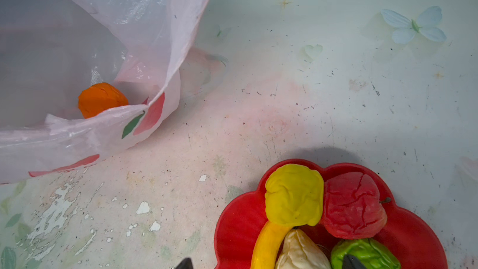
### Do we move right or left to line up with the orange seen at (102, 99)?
left

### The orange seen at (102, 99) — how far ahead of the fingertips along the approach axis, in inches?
9 inches

